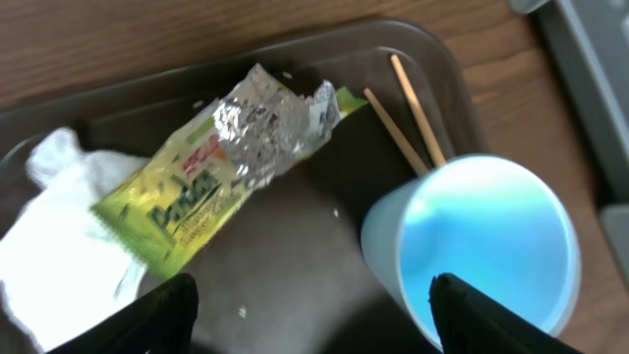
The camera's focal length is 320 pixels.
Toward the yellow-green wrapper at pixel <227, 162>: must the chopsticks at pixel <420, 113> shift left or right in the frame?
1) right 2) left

2) left

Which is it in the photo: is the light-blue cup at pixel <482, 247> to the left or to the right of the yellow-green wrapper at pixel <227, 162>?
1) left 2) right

2) right

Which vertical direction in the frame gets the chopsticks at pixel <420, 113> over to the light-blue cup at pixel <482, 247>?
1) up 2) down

2) down

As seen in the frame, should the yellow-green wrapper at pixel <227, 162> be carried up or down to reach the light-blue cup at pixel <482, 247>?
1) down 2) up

1) down

